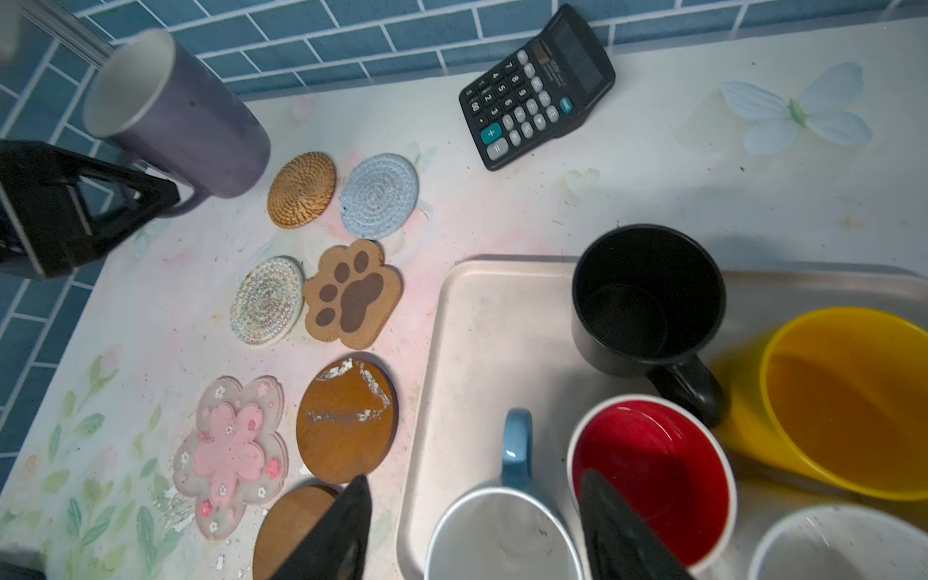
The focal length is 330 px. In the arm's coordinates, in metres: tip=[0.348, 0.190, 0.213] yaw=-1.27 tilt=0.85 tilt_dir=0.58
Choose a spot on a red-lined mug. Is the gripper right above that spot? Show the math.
Red-lined mug: pixel (639, 438)
Where the gripper would land: (523, 457)
Error right in the image ≈ 0.078 m
Error up in the image ≈ 0.008 m
Image right, in the arm's axes = (cos(yaw), sin(yaw)) = (cos(-1.27), sin(-1.27)) = (0.296, -0.955)
Image up, in the arm's axes = (-sin(yaw), cos(yaw)) = (0.955, 0.296)
Move = error right × image right + error up × image up = 0.078 × (0.296, -0.955) + 0.008 × (0.955, 0.296) = (0.031, -0.072) m
New position = tip + move = (0.348, 0.190) + (0.031, -0.072) = (0.379, 0.118) m
Length of the move = √(0.031² + (-0.072)²) = 0.078 m
Lined up (within 0.02 m)? 0.078 ≥ 0.02, so no
